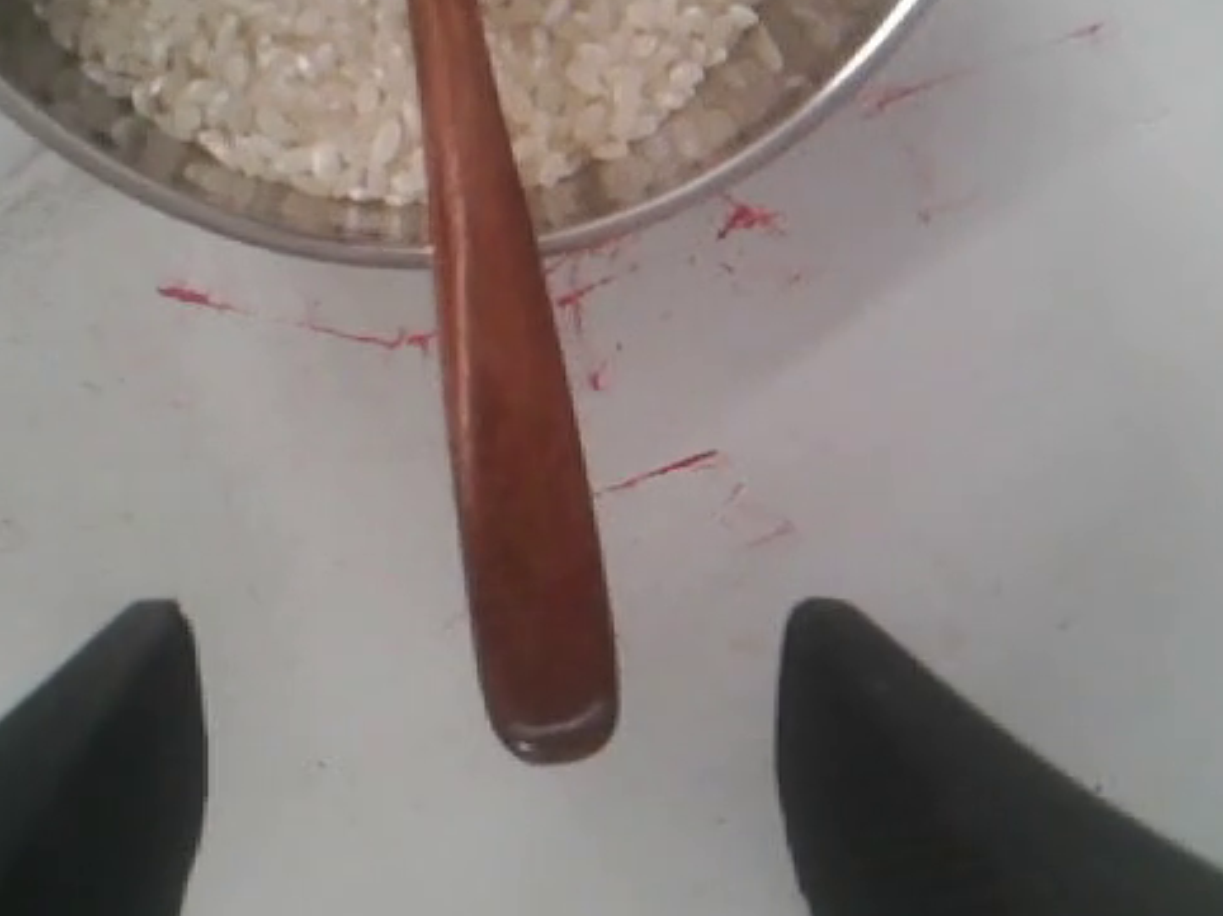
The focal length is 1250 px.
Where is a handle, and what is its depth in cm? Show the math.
Pixel: (511, 425)
Edge pixels: (439, 318), (549, 302)
Span in pixels = √((549 − 439)² + (318 − 302)²) = 111 px
True span ≈ 1.3 cm
Depth = focal length × true span / span in pixels = 1250 × 1.3 / 111 = 14.6 cm
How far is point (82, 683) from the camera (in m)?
0.107
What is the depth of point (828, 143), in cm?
21.9
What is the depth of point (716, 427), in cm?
22.3
